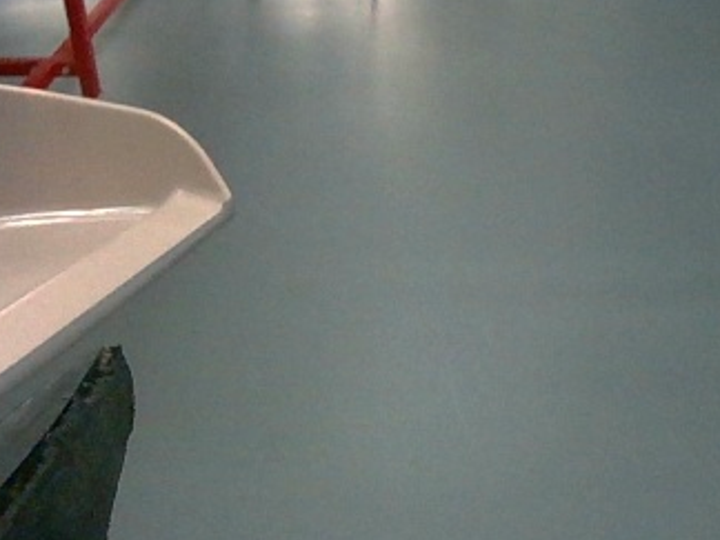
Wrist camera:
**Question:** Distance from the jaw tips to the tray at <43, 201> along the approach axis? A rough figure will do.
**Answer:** 18 centimetres

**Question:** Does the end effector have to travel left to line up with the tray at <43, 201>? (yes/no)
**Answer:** yes

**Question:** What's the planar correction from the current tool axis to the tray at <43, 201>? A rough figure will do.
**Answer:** 14 centimetres to the left and 9 centimetres down

